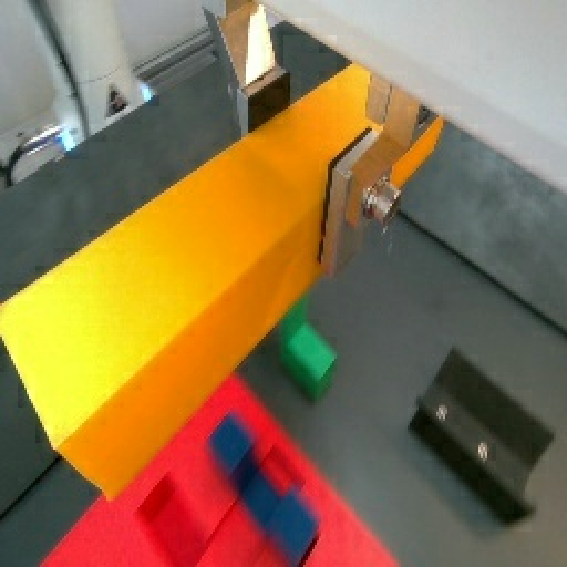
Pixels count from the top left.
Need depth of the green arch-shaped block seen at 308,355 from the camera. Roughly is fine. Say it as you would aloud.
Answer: forty centimetres
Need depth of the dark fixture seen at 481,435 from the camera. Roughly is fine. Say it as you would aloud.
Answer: forty centimetres
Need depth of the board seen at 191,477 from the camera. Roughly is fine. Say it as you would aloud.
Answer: thirty-three centimetres
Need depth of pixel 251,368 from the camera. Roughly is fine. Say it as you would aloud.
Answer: forty-four centimetres
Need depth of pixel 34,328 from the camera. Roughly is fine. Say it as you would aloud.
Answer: ten centimetres
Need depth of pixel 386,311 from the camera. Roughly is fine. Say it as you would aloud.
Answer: forty-eight centimetres
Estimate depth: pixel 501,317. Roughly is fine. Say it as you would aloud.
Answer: forty-eight centimetres
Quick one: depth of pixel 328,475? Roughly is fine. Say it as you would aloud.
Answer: thirty-eight centimetres
